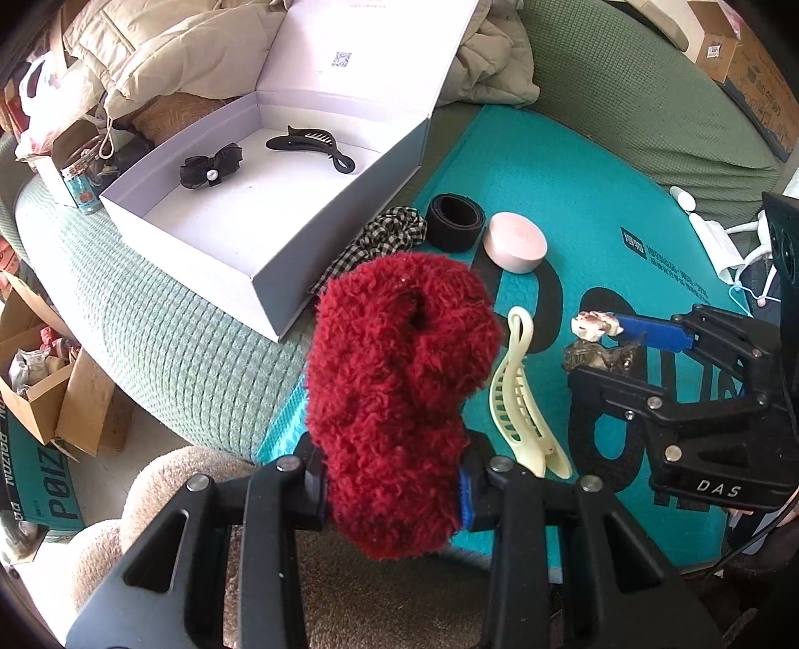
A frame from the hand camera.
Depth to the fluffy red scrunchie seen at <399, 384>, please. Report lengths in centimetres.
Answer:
8.8
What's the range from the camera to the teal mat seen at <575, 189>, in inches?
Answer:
12.3
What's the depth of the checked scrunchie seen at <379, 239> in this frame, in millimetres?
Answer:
191
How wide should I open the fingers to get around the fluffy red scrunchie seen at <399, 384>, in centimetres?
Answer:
5.1
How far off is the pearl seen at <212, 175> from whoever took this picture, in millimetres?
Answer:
234
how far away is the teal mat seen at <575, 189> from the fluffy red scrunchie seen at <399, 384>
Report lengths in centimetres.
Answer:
36.7
